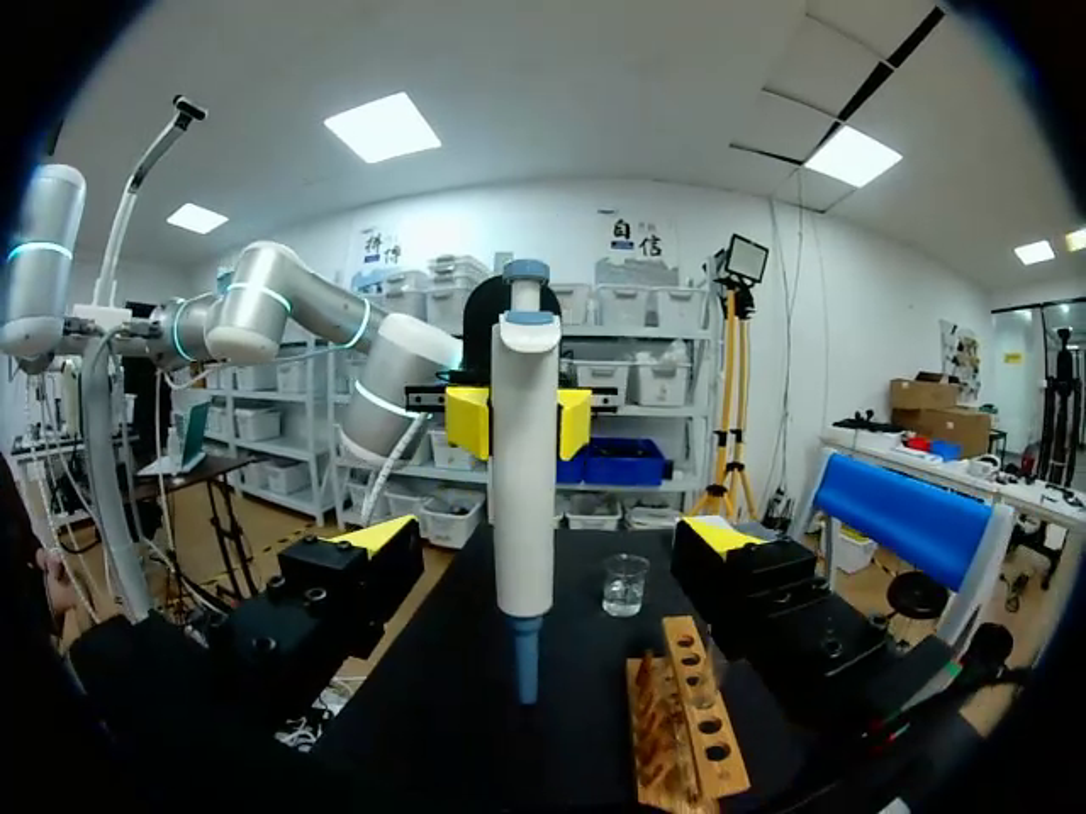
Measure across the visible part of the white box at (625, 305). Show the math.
Real size ≈ 26.3 cm
Opposite edges: (599, 305), (647, 305)
Size in pixels = 647 − 599 = 48 px
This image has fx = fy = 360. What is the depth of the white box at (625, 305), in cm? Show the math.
Depth = focal length × real size / size in pixels = 360 × 26.3 / 48 = 197.2 cm
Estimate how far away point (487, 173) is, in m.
2.299
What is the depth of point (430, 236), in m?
2.487
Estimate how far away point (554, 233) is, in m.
2.395
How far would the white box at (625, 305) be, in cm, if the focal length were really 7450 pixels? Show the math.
Depth = focal length × real size / size in pixels = 7450 × 26.3 / 48 = 4082.0 cm
